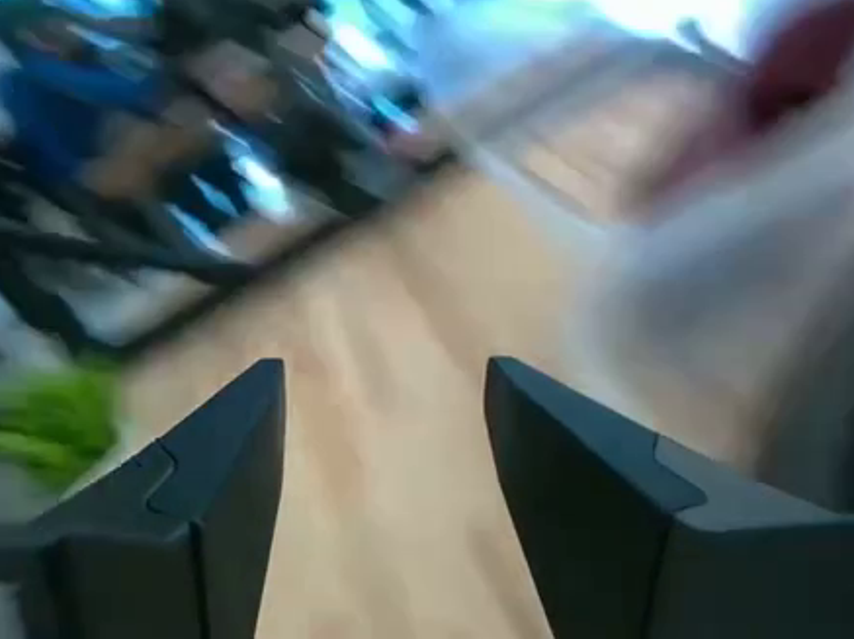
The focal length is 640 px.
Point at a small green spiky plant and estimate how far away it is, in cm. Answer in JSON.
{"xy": [51, 432], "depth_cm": 48.0}
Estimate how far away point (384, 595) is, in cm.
38.0
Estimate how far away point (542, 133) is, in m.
0.704
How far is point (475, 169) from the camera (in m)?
0.716
